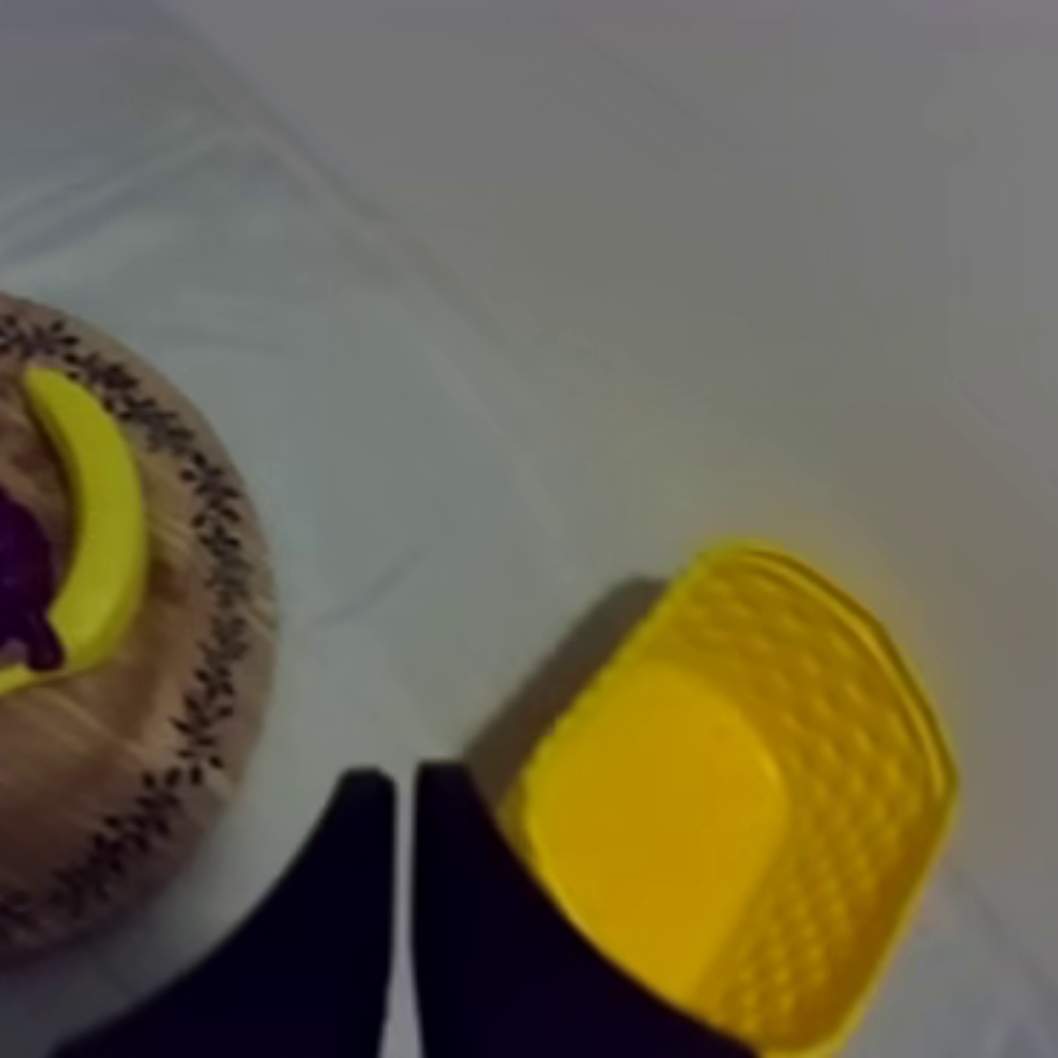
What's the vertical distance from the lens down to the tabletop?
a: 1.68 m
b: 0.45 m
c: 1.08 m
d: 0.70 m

b

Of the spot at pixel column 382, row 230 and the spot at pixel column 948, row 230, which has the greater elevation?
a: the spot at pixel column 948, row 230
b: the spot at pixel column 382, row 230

a

